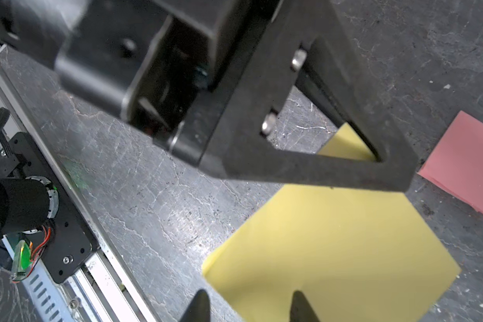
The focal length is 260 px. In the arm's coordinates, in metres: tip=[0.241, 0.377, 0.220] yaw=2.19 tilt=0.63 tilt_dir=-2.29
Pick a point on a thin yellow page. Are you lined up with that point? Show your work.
Thin yellow page: at (348, 245)
Where the gripper would land, going straight down: (255, 300)
Error right in the image ≈ 0.036 m
Error up in the image ≈ 0.018 m
Image right, in the arm's axes = (cos(yaw), sin(yaw)) = (cos(2.19), sin(2.19)) = (-0.580, 0.814)
Image up, in the arm's axes = (-sin(yaw), cos(yaw)) = (-0.814, -0.580)
Move = error right * image right + error up * image up = 0.036 * (-0.580, 0.814) + 0.018 * (-0.814, -0.580) = (-0.036, 0.019) m
Target = tip + move = (0.241, 0.377) + (-0.036, 0.019) = (0.205, 0.396) m
Length of the move = sqrt((-0.036)^2 + 0.019^2) = 0.041 m
Lined up (within 0.02 m)? 0.041 >= 0.02, so no
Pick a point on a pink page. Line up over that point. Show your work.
Pink page: at (477, 163)
Where the gripper would land, going straight down: (255, 300)
Error right in the image ≈ 0.199 m
Error up in the image ≈ 0.068 m
Image right, in the arm's axes = (cos(yaw), sin(yaw)) = (cos(2.19), sin(2.19)) = (-0.580, 0.814)
Image up, in the arm's axes = (-sin(yaw), cos(yaw)) = (-0.814, -0.580)
Move = error right * image right + error up * image up = 0.199 * (-0.580, 0.814) + 0.068 * (-0.814, -0.580) = (-0.171, 0.123) m
Target = tip + move = (0.241, 0.377) + (-0.171, 0.123) = (0.070, 0.500) m
Length of the move = sqrt((-0.171)^2 + 0.123^2) = 0.211 m
Lined up before the move (within 0.02 m)? 0.211 >= 0.02, so no
